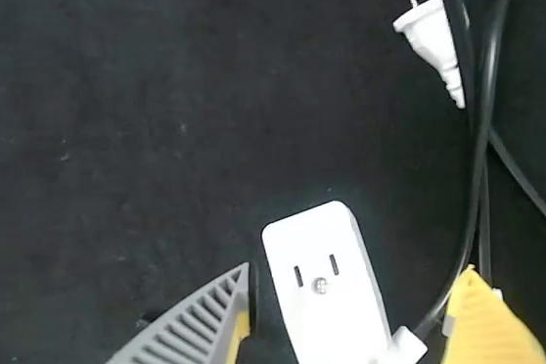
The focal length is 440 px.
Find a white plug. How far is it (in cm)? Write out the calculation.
Pixel: (321, 270)
Endpoints: (282, 317), (377, 285)
Span in the image = √((377 − 282)² + (317 − 285)²) = 100 px
Actual span ≈ 3.1 cm
Depth = focal length × actual span / span in the image = 440 × 3.1 / 100 = 13.6 cm
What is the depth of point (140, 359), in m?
0.09
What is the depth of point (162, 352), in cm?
9.2
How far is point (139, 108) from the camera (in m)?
0.16
